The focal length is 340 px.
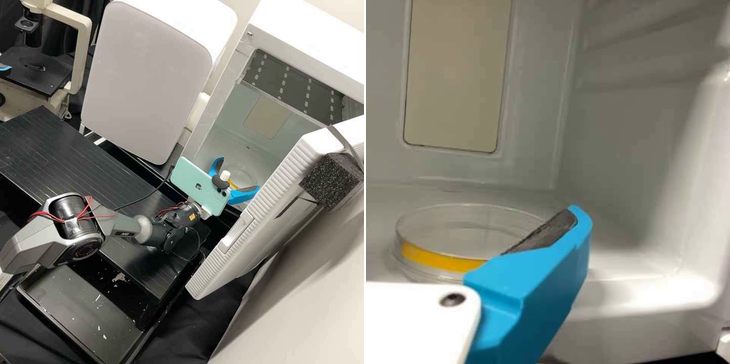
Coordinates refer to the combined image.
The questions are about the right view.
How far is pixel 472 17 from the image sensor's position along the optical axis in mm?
344

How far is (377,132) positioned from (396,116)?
0.025 metres

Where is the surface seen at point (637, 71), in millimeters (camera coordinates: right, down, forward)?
(71, -88, 272)

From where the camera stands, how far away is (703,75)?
0.672 feet

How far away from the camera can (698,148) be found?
206mm

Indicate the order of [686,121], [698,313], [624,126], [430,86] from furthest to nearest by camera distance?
[430,86] > [624,126] > [686,121] > [698,313]

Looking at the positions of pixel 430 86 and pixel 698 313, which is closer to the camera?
pixel 698 313

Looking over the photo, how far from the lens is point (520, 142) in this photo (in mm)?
388

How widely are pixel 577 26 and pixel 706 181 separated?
0.253 metres

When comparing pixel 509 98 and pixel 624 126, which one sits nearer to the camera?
pixel 624 126

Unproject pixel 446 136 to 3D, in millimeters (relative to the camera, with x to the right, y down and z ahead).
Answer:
(-109, -48, 368)

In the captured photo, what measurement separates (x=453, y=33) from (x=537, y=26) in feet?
0.285

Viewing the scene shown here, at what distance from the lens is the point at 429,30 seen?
1.109ft

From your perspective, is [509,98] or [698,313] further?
[509,98]

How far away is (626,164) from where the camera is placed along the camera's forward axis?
0.280 metres

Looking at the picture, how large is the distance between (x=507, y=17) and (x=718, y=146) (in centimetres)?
25.9

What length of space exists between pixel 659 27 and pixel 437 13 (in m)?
0.214

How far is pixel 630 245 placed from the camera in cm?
24.0

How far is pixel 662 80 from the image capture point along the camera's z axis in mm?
241

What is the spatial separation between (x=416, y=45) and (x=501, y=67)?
0.274 ft

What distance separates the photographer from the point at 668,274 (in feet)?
0.670

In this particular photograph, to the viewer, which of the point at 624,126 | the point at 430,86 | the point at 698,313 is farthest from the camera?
the point at 430,86

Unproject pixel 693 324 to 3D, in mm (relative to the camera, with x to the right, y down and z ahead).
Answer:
(78, 77, 183)
